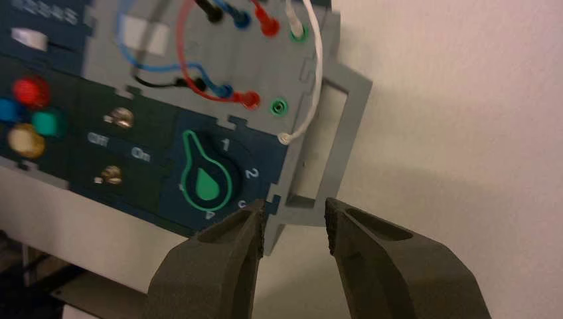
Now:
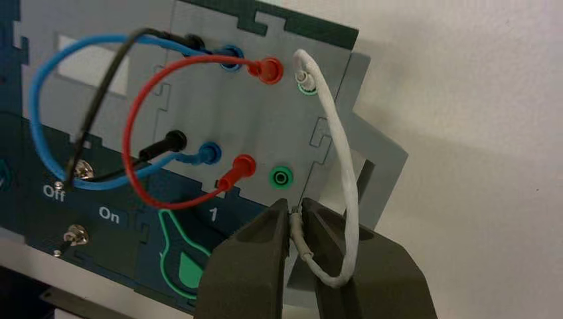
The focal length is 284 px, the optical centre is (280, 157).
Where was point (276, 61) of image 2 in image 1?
[274, 19]
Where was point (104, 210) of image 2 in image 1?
[136, 150]
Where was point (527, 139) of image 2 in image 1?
[479, 96]
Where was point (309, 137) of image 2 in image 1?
[299, 74]
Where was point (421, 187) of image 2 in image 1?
[398, 143]
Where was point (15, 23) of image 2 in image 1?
[87, 7]
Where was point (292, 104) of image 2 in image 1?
[286, 50]
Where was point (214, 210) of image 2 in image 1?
[225, 141]
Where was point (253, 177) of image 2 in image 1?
[257, 109]
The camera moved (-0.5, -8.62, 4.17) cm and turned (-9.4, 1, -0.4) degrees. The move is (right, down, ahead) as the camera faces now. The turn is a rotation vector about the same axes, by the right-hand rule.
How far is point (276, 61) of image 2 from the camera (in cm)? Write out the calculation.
Match in image 1: (274, 19)
Lens distortion: small
With the camera's turn undone = (274, 19) rotated by (9.4, -1, 0.4) degrees = (269, -44)
Disparity in y = -44 − 61 = -105 px
Pixels from centre = -44 − 157 = -201 px
Depth = (focal length × move down − pixels from centre × move ahead) ÷ disparity = (284 × (-8.62) − (-201) × 4.17) ÷ (-105) = (-2448.08 − (-838.17)) ÷ (-105) = -1609.91 ÷ (-105) = 15.3 cm
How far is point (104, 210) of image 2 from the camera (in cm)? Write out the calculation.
Match in image 1: (136, 150)
Lens distortion: small
With the camera's turn undone = (136, 150) rotated by (9.4, -1, 0.4) degrees = (127, 101)
Disparity in y = 101 − 210 = -109 px
Pixels from centre = 101 − 157 = -56 px
Depth = (focal length × move down − pixels from centre × move ahead) ÷ disparity = (284 × (-8.62) − (-56) × 4.17) ÷ (-109) = (-2448.08 − (-233.52)) ÷ (-109) = -2214.56 ÷ (-109) = 20.3 cm
